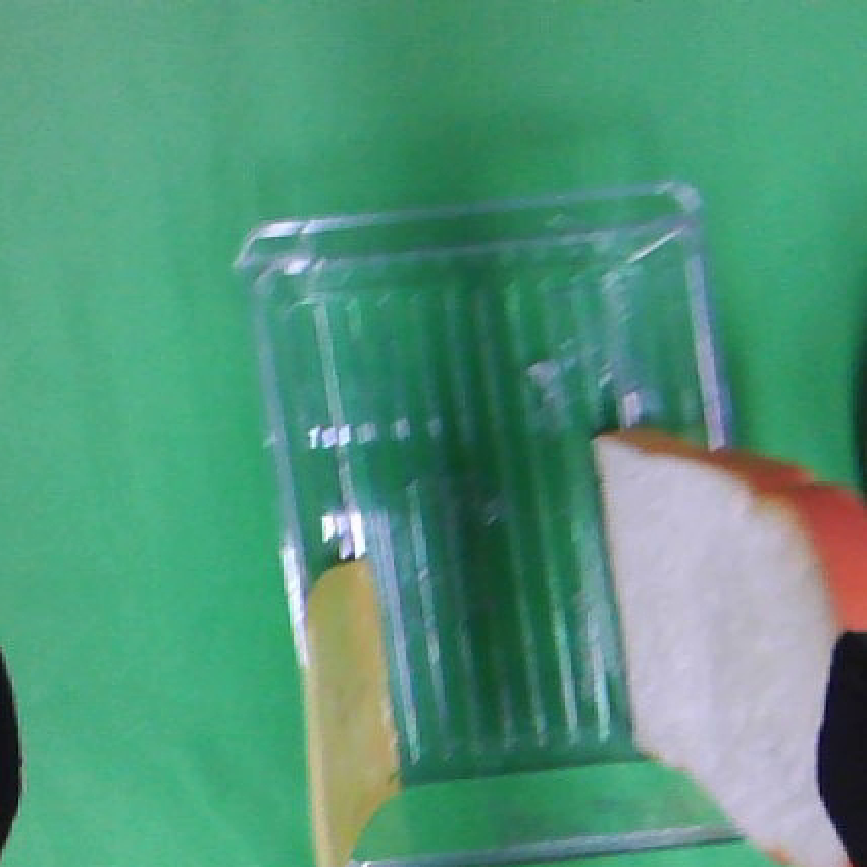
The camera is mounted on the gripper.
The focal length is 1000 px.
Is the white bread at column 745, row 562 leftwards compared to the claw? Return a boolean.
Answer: False
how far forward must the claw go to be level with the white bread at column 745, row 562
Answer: 11.4 cm
